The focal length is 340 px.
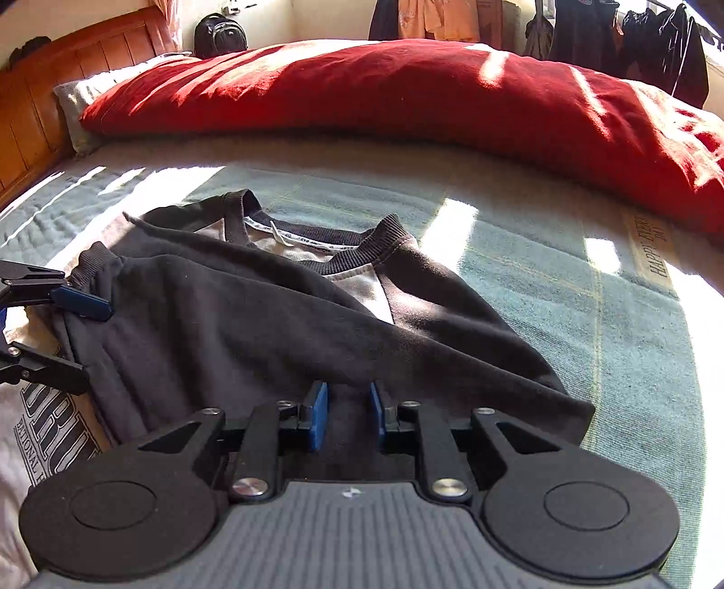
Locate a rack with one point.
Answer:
(633,40)

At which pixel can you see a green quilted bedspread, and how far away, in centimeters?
(565, 290), 22.3 centimeters

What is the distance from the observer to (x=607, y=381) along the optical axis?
0.549 feet

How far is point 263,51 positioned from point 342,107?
507 mm

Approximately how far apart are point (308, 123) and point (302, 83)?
69 mm

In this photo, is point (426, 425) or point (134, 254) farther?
point (134, 254)

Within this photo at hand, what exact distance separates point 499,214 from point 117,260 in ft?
1.207

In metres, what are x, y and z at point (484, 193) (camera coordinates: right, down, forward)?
(0.140, -0.126, 0.320)

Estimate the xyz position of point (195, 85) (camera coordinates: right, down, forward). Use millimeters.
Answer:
(-332, -483, 543)

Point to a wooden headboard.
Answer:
(57, 78)

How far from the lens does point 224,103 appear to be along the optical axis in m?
0.487

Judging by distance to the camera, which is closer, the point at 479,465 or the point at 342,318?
the point at 479,465

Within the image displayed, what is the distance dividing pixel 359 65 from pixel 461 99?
0.169 meters

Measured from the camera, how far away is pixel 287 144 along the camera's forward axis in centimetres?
46.2

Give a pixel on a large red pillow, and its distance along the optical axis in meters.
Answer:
(407,95), 0.369 meters

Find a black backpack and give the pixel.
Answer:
(220,34)

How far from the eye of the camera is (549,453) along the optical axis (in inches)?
2.36

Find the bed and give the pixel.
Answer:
(588,290)

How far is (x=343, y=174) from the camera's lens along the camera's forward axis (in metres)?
0.364

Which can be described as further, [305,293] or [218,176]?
[218,176]

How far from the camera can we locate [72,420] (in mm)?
158

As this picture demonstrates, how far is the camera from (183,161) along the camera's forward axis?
1.605ft

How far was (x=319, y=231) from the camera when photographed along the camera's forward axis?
0.275 meters
